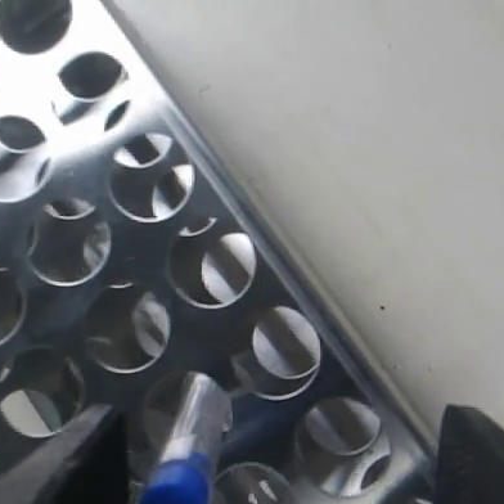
the rack @ (279, 271) ahead of fingertips along the gripper's pointing direction (m) = 0.04
gripper line to the rack @ (279, 271), vertical (wrist cam) (m; count down as positive) = -0.02
